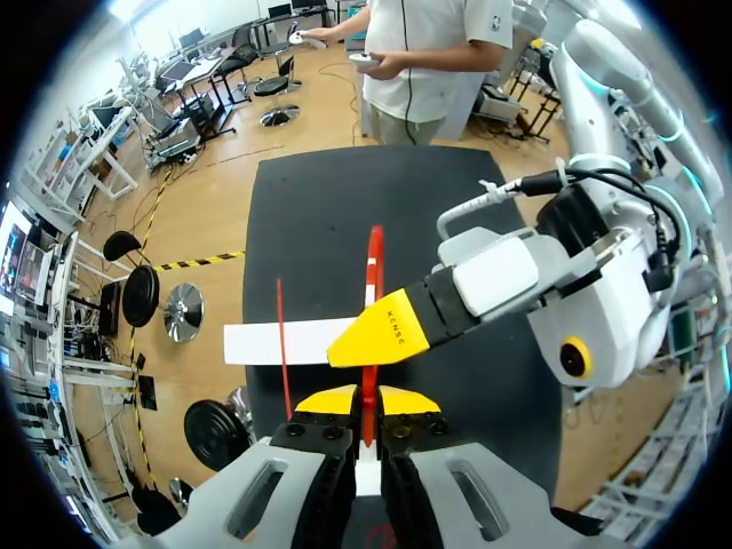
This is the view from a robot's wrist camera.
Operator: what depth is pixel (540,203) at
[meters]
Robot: Approximately 1.55 metres.
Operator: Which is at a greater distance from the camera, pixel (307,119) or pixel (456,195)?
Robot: Pixel (307,119), I'd say.
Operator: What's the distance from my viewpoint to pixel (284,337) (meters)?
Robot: Roughly 0.33 metres from the viewpoint.
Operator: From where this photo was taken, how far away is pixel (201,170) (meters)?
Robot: Close to 1.53 metres.
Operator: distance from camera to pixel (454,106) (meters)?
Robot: About 1.36 metres.
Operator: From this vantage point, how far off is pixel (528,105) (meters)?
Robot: That's 2.03 metres.
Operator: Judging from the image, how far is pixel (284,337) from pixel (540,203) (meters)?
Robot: Roughly 2.06 metres.
